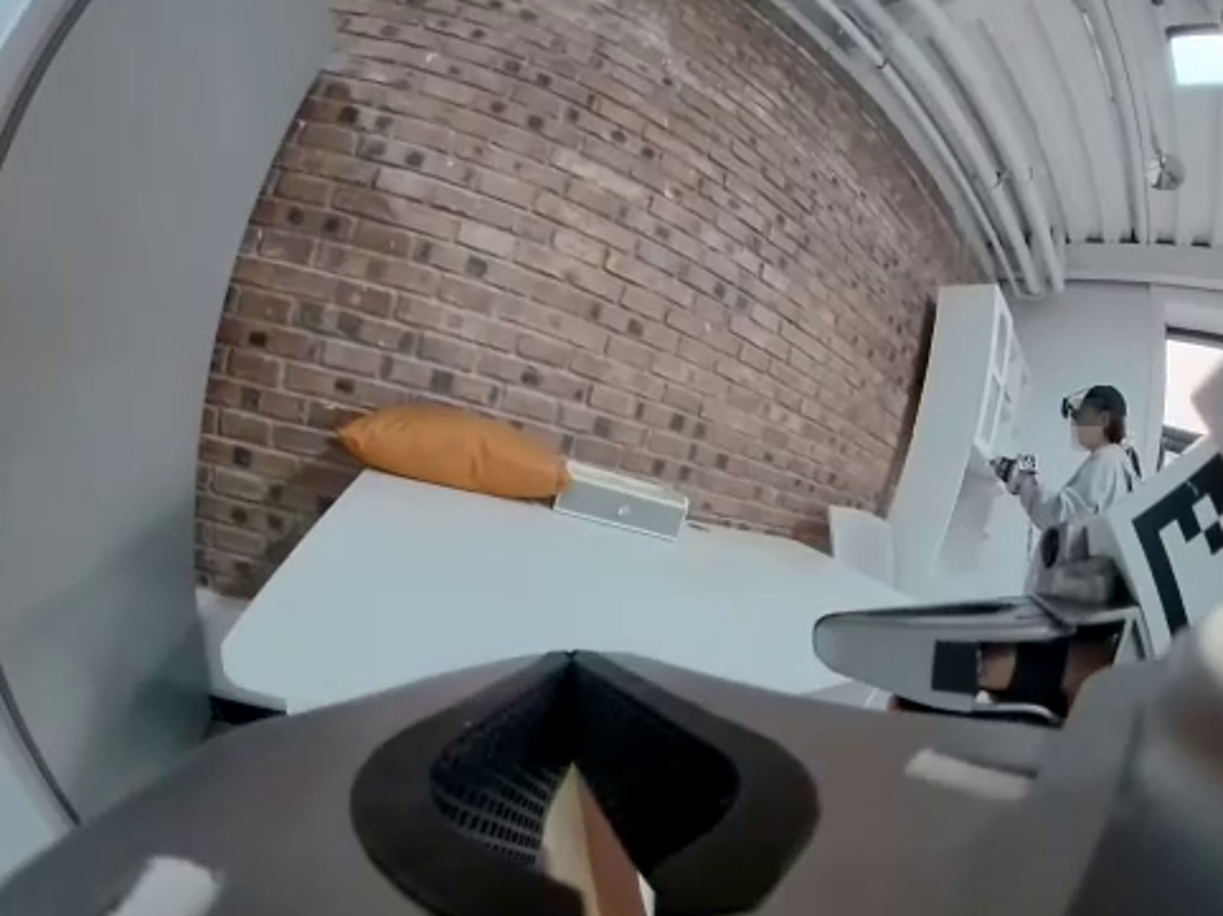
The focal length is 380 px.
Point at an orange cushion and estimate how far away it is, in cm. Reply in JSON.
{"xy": [437, 445], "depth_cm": 58.7}
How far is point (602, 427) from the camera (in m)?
0.870
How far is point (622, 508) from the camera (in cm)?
69.9
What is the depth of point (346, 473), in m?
0.699
